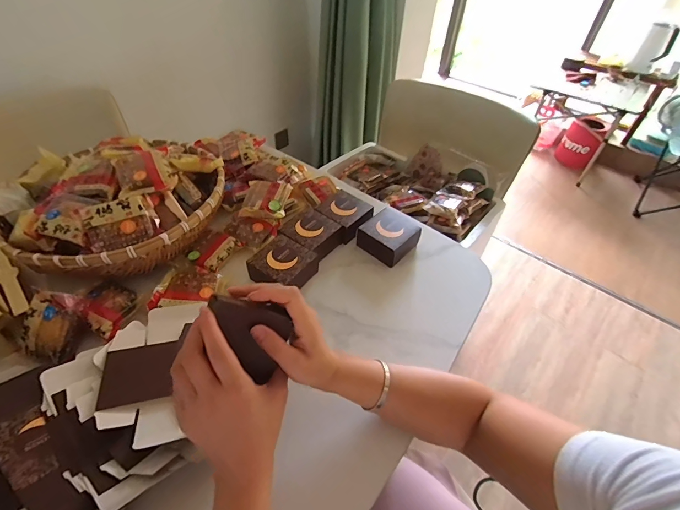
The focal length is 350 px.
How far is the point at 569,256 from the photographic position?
179.7 cm

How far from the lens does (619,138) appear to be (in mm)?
1984

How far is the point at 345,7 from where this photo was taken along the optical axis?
1.222 m

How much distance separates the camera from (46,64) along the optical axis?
1159mm

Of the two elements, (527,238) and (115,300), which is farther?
(527,238)

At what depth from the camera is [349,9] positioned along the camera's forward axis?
121.1 cm

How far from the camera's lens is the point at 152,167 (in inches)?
22.24

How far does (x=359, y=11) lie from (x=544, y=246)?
1427 mm

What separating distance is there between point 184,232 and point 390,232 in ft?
1.139

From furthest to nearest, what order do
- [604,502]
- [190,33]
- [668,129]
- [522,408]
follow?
1. [668,129]
2. [190,33]
3. [522,408]
4. [604,502]

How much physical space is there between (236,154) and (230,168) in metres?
0.033

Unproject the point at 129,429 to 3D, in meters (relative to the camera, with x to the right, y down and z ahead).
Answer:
(-0.234, 0.194, 0.392)

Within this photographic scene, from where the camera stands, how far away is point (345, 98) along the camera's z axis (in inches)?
54.92

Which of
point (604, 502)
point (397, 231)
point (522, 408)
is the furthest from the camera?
point (397, 231)

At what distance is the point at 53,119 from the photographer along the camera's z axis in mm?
1165

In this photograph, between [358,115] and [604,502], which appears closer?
[604,502]

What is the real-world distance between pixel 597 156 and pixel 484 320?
119.0cm

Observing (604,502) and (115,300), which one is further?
(115,300)

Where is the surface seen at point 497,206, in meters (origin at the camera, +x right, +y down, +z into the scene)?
(0.413, -0.126, 0.922)

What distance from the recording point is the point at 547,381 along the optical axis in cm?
122.8

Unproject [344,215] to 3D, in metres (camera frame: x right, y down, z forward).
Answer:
(0.009, -0.075, 0.661)

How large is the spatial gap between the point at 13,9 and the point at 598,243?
96.63 inches

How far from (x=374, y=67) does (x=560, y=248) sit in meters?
1.306
